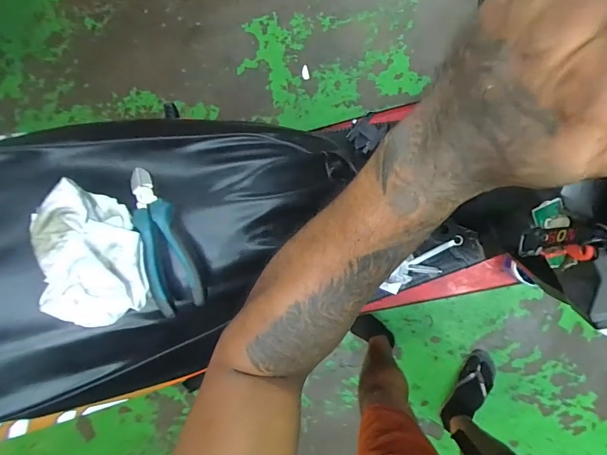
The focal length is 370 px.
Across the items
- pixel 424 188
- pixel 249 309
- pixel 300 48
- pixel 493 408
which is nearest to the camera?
pixel 424 188

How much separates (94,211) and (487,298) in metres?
1.17

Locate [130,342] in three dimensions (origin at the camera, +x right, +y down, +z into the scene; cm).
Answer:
(-19.2, 12.8, 41.6)

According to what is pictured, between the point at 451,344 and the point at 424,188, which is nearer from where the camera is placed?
the point at 424,188

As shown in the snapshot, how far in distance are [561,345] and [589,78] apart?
1344 millimetres

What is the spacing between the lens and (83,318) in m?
0.39

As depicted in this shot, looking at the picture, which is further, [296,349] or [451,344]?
[451,344]

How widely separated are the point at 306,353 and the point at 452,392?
1132 millimetres

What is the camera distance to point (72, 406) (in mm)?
443

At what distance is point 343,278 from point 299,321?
0.154 feet

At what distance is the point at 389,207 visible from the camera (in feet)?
0.68

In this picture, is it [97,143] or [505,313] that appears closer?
[97,143]

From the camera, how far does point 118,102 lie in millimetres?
1422

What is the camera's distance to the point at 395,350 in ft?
4.10

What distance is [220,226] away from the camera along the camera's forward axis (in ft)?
1.23

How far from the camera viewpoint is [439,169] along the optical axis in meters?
0.18

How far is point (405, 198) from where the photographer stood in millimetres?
200

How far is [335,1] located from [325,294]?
139.5 centimetres

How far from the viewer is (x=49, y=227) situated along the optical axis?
0.37 meters

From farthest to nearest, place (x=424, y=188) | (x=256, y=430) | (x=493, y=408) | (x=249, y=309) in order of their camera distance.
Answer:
1. (x=493, y=408)
2. (x=249, y=309)
3. (x=256, y=430)
4. (x=424, y=188)

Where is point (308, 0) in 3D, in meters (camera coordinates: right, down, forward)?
(0.019, -0.833, 1.319)

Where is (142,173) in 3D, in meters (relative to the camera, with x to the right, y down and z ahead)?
(-0.167, -0.056, 0.383)

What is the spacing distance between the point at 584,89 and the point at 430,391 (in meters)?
1.31
